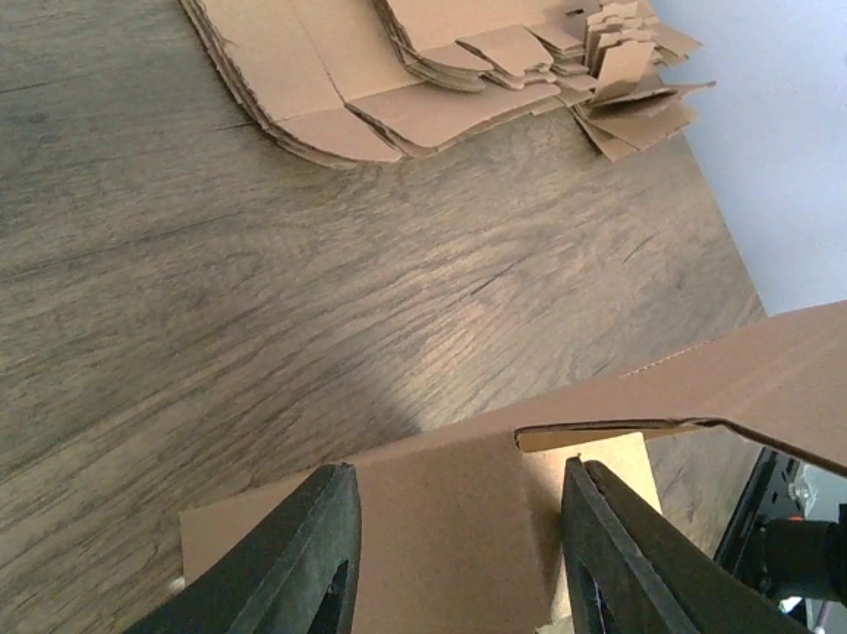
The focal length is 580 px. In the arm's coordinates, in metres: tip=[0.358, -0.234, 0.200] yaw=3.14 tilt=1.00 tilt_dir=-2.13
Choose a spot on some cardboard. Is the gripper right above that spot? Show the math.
Cardboard: pixel (459, 557)
Going straight down, the gripper lands at: (165, 504)
Gap right in the image ≈ 0.009 m
Gap up in the image ≈ -0.011 m
Image right, in the arm's axes = (cos(yaw), sin(yaw)) = (cos(3.14), sin(3.14)) = (-1.000, 0.002)
Image up, in the arm's axes = (-sin(yaw), cos(yaw)) = (-0.002, -1.000)
Move = gap right × image right + gap up × image up = 0.009 × (-1.000, 0.002) + (-0.011) × (-0.002, -1.000) = (-0.009, 0.011) m
Target = tip + move = (0.358, -0.234) + (-0.009, 0.011) = (0.349, -0.223) m
Length of the move = √((-0.009)² + 0.011²) = 0.014 m
Lined up (within 0.02 m)? 0.014 < 0.02, so yes
